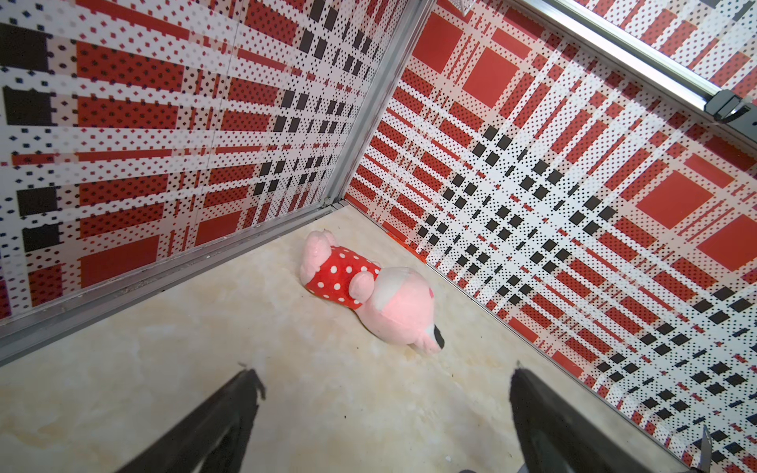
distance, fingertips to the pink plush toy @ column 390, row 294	0.216 m
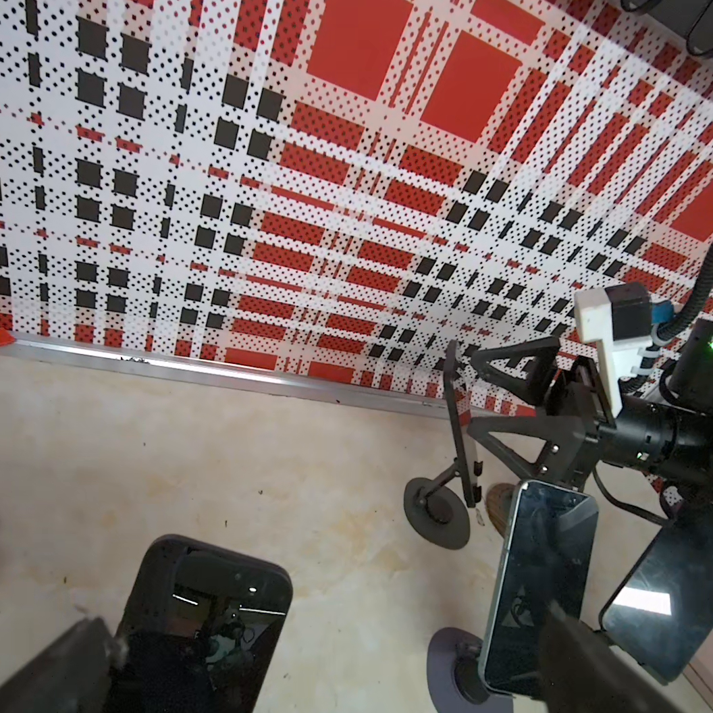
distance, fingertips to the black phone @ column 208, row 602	0.134 m
